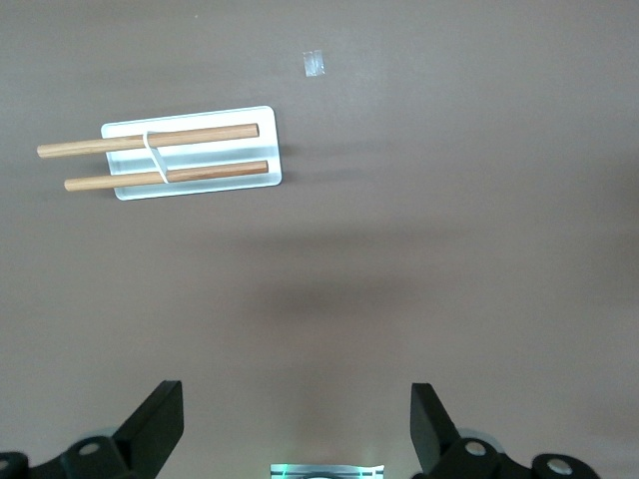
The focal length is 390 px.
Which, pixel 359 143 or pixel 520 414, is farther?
pixel 520 414

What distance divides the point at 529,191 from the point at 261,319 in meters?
0.43

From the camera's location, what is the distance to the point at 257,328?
0.60m

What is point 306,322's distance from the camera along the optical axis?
0.59 metres

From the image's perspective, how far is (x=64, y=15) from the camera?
1.642 feet

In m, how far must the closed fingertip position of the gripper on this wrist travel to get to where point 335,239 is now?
0.41

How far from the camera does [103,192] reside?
0.56 m

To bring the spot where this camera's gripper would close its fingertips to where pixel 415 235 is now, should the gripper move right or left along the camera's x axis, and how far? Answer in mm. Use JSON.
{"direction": "right", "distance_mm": 144}

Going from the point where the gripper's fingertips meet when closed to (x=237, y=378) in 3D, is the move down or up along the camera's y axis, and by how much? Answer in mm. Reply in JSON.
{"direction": "down", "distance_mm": 156}

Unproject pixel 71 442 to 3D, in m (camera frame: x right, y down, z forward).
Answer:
(-0.435, 0.344, 0.663)

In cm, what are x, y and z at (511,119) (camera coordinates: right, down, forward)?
(25.3, -16.7, 51.5)

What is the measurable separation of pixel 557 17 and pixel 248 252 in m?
0.51

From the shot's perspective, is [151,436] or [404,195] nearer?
[151,436]

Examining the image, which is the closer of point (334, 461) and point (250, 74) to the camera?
point (250, 74)

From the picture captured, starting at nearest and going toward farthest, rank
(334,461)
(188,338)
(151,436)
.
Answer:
(151,436) → (188,338) → (334,461)

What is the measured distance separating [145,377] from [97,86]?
1.464 feet

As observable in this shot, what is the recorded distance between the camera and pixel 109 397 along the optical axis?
639 millimetres

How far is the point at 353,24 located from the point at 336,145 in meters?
0.15

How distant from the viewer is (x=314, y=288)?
22.88 inches

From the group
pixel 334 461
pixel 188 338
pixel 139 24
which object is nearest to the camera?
pixel 139 24

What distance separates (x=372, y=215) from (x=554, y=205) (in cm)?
25.6

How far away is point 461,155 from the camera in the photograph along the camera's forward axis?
528 millimetres

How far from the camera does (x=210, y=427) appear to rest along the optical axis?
64.7 cm

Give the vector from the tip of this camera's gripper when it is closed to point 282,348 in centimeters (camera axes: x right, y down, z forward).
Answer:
(-5.3, 10.3, 44.3)

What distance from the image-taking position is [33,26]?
0.51 metres

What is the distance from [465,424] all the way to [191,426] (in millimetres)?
457

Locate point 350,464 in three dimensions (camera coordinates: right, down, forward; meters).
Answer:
(0.048, 0.377, 0.656)
